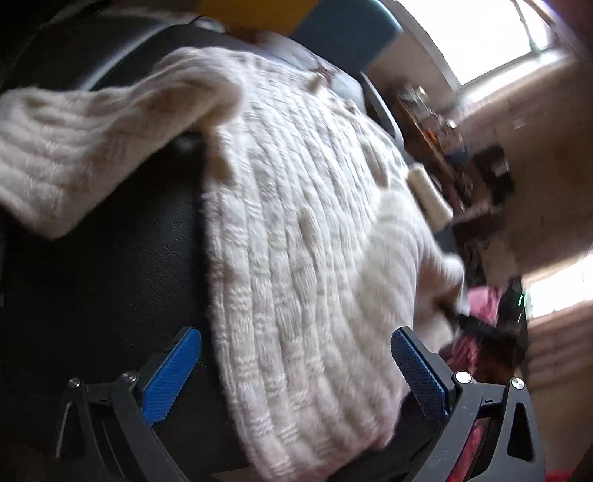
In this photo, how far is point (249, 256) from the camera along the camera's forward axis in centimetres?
13.6

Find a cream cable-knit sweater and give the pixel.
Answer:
(296,237)

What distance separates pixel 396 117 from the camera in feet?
3.646

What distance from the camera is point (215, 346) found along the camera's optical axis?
0.390 ft

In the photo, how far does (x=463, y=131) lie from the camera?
1087 millimetres

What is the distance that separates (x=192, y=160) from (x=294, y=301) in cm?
12.6

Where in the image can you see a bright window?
(500,33)

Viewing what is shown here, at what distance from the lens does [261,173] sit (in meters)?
0.162

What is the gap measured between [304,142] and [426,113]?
4.188 ft

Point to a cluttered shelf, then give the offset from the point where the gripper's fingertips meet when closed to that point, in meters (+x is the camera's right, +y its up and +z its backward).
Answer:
(437, 122), offset (0.846, 0.844, -0.843)

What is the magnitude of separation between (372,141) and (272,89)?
0.684 ft

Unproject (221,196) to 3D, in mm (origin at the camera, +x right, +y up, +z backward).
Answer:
(-48, 40, -138)

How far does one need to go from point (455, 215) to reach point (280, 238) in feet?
6.625

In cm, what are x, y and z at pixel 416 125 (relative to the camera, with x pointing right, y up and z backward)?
(63.8, 70.9, -92.7)

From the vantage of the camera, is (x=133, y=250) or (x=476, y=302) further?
(x=476, y=302)

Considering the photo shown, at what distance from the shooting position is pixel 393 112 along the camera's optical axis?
1126mm

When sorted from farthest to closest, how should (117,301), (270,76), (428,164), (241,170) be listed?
(428,164)
(270,76)
(241,170)
(117,301)

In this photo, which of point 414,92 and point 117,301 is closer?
point 117,301

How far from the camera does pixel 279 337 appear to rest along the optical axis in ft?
0.452

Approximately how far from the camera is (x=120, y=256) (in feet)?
0.332
